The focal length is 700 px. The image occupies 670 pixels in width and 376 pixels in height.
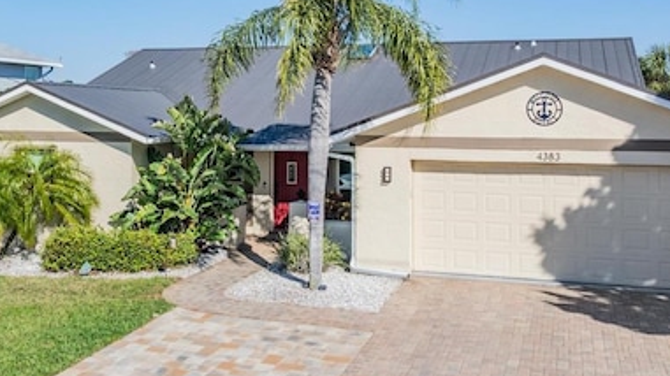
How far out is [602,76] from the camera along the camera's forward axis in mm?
12220

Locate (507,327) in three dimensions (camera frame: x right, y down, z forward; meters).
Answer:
(2.49, 2.04, 10.43)

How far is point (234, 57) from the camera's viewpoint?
12057 mm

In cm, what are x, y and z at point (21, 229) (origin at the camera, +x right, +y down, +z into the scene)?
(-644, 85, 1384)

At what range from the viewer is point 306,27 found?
1089cm

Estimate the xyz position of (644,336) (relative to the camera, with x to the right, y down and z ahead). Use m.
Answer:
(4.26, 2.05, 10.06)

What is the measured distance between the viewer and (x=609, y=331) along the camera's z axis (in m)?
10.3

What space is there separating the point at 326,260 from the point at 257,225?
4757 millimetres

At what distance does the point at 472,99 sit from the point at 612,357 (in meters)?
5.57

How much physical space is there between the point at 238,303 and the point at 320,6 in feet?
16.6

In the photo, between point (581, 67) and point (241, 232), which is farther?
point (241, 232)

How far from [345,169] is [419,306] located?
808cm

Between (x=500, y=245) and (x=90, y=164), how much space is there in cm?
892

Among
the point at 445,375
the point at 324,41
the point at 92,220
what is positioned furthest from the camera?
the point at 92,220

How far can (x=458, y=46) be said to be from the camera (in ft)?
69.3

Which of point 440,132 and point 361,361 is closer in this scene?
point 361,361

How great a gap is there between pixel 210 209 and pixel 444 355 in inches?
288

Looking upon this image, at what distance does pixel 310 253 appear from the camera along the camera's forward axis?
12.4 m

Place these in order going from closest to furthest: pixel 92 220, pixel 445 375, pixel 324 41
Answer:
pixel 445 375 < pixel 324 41 < pixel 92 220

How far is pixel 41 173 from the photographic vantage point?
1429cm

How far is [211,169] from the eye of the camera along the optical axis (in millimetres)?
14736

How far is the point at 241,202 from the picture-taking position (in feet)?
50.2

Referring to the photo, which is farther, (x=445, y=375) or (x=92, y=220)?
(x=92, y=220)
